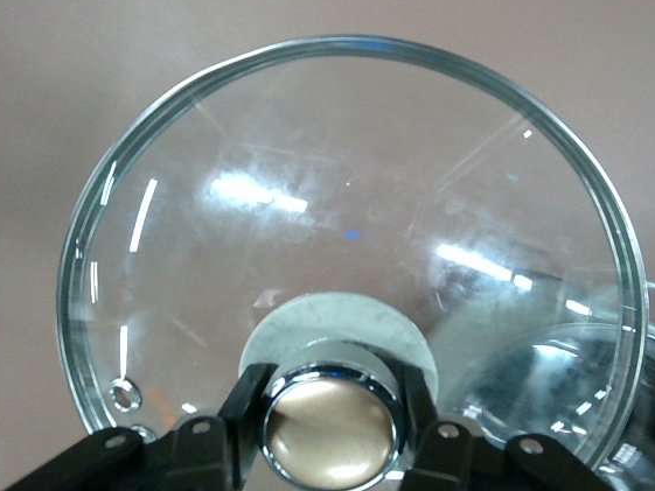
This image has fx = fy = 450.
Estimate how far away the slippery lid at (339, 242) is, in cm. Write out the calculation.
Real span ≈ 24.7 cm
Edges: (71, 226), (640, 260)
Span in pixels = √((640 − 71)² + (260 − 226)²) = 570 px
Depth = focal length × real span ÷ span in pixels = 450 × 24.7 ÷ 570 = 19.5 cm
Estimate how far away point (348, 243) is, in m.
0.230
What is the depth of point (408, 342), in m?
0.164
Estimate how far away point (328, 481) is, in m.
0.141
